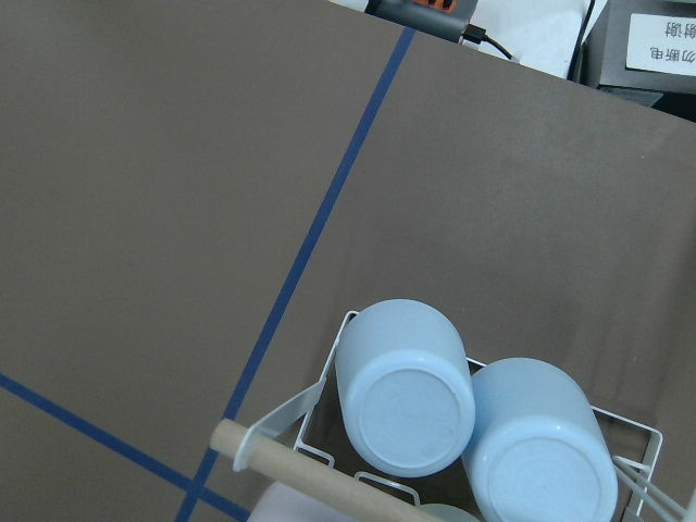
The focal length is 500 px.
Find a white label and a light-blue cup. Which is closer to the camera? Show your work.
White label: pixel (660, 40), depth: about 41.2 cm
Light-blue cup: pixel (402, 370), depth: about 21.6 cm
Compare the depths: 21.6 < 41.2
Closer to the camera: light-blue cup
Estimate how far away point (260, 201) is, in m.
0.41
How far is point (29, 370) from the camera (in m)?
0.41
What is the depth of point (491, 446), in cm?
21.0
